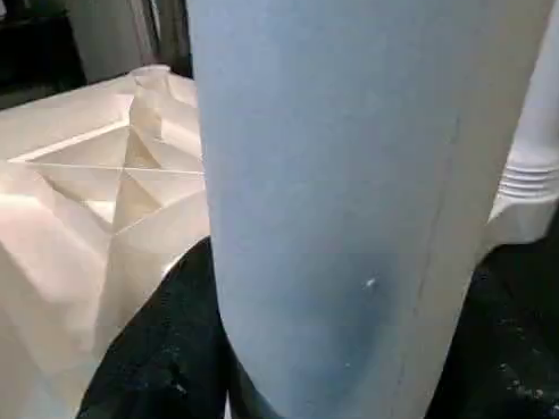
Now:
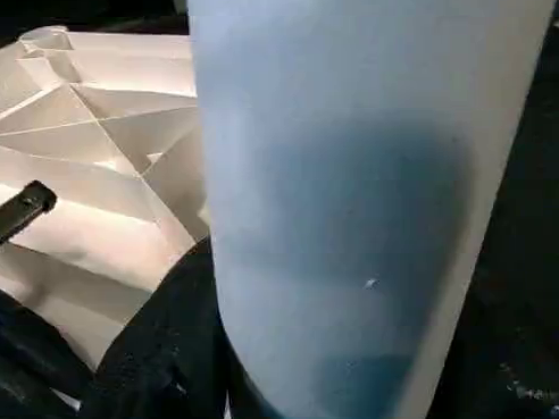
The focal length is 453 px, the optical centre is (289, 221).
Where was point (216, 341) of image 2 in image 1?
on the gripper
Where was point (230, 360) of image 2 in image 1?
on the gripper
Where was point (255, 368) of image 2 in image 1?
on the gripper
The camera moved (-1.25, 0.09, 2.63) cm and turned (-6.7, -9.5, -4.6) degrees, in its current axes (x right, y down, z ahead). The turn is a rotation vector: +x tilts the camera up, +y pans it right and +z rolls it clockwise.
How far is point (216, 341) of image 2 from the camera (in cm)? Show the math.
In image 1: it moves with the camera, so can't triangulate
Depth by eye ≈ 7.0 cm
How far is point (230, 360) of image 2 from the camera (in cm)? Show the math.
In image 1: it moves with the camera, so can't triangulate
Depth by eye ≈ 7.3 cm
